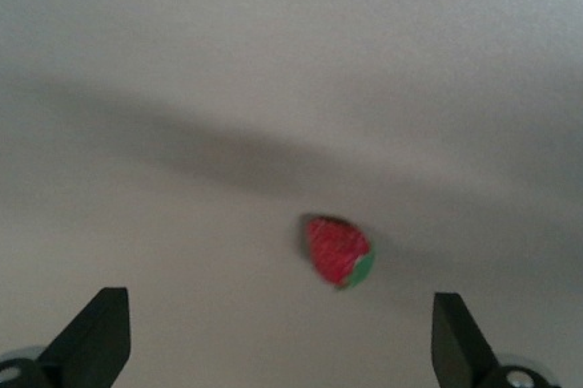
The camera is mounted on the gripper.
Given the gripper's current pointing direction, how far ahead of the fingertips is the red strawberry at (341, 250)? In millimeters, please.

Roughly 88mm

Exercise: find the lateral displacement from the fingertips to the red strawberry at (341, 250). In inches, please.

Right 0.9in

